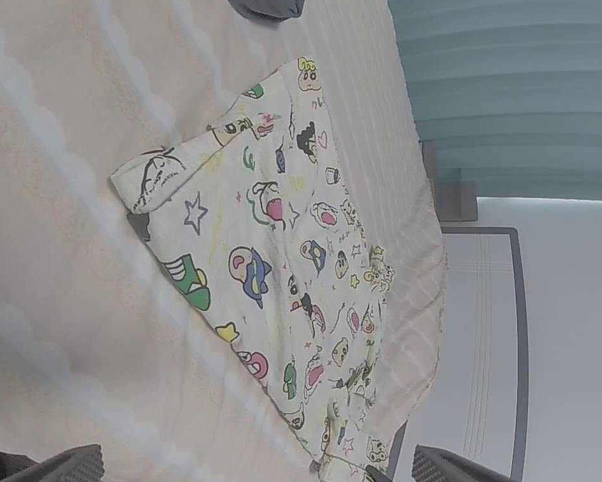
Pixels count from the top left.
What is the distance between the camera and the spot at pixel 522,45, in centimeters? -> 124.3 centimeters.
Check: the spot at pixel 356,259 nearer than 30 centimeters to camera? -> No.
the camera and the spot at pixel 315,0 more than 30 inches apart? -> No.
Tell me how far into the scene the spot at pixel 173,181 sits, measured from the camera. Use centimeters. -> 18.5 centimeters.
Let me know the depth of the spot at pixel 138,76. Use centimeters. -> 18.6 centimeters.
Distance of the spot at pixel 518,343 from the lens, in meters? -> 1.119 meters.
